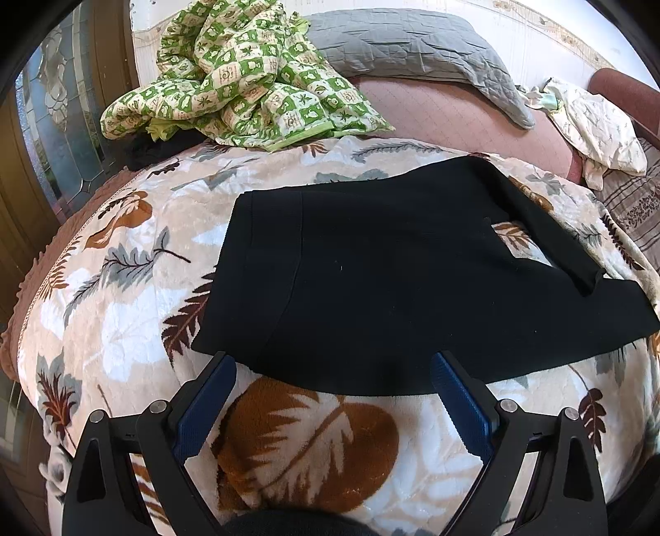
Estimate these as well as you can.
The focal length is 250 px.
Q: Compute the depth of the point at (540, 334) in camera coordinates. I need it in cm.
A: 16.4 centimeters
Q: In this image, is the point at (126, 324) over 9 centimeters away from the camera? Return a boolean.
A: True
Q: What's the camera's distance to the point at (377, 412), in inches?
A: 5.9 inches
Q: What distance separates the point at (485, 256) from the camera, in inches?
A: 8.5 inches
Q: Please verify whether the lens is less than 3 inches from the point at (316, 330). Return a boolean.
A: False
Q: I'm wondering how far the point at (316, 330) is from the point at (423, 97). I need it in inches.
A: 24.8 inches
